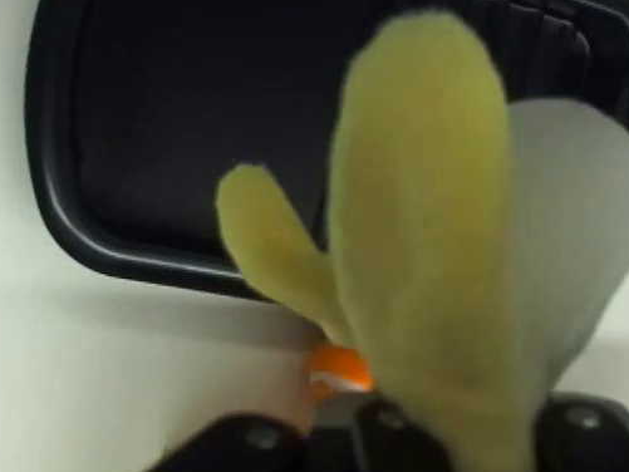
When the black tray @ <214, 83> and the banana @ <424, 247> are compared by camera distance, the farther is the black tray.
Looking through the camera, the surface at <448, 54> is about 0.128 m away.
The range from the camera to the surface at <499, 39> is 0.385 m.
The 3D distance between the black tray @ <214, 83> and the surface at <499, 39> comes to 0.122 m.
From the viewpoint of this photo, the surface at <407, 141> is 0.126 m away.
